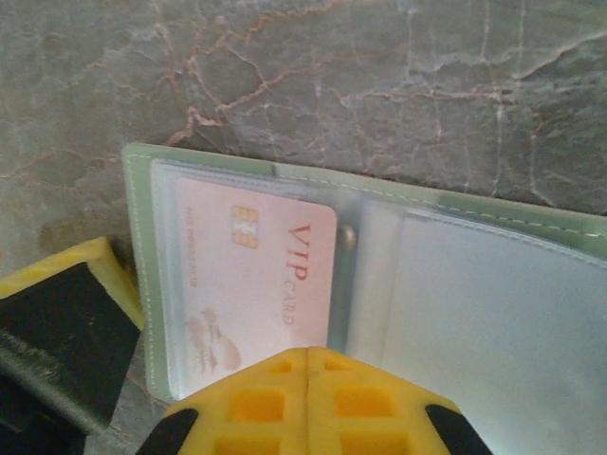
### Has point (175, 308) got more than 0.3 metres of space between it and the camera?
No

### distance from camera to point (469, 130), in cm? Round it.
Approximately 8 centimetres

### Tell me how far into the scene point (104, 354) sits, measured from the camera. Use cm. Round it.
Approximately 12 centimetres

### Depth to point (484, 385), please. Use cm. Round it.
Approximately 9 centimetres

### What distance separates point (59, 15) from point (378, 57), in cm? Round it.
Approximately 13 centimetres

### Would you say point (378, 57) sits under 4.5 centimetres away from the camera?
No

